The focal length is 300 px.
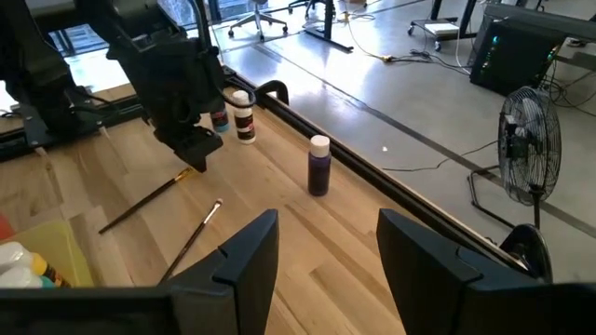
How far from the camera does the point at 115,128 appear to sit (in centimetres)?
62.2

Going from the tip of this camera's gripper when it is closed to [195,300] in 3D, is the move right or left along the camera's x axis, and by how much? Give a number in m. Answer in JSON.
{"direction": "left", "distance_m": 0.025}

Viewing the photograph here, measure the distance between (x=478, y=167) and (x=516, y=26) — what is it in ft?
4.222

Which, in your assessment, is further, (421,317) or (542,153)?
(542,153)

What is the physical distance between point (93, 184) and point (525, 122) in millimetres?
1596

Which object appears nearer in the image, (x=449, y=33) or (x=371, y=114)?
(x=371, y=114)

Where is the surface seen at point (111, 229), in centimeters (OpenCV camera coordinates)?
(-28.0, 9.1, 43.3)

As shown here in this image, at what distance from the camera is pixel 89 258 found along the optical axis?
15.63 inches

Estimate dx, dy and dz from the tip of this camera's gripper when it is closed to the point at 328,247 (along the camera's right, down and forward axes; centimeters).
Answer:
(2.3, 9.2, 30.3)

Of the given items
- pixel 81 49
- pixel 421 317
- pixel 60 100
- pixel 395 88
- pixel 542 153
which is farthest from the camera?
pixel 81 49

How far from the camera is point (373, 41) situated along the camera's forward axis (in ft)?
10.994

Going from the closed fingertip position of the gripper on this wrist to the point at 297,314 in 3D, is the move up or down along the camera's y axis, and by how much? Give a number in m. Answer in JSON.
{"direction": "down", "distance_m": 0.152}

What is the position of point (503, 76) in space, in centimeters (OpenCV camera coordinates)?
(163.4, -74.0, 244.5)

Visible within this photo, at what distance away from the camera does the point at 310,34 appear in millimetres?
3496

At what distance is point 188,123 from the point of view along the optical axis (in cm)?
43.7

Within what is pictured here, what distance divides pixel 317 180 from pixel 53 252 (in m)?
0.339

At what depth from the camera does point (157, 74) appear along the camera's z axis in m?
0.359

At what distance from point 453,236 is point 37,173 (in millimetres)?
687

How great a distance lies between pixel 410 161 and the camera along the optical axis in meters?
1.852

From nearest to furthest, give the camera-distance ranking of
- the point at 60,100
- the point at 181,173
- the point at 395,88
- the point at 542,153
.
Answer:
the point at 181,173, the point at 60,100, the point at 542,153, the point at 395,88

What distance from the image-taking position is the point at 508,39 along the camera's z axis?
2317 mm

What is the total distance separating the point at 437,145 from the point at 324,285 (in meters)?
1.825

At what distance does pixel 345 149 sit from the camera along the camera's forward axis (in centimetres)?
54.7

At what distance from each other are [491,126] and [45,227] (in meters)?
2.460

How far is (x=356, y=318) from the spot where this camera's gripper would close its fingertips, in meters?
0.284

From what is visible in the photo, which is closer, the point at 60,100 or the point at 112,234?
the point at 112,234

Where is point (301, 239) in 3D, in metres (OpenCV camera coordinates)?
(-0.004, 0.102, 0.422)
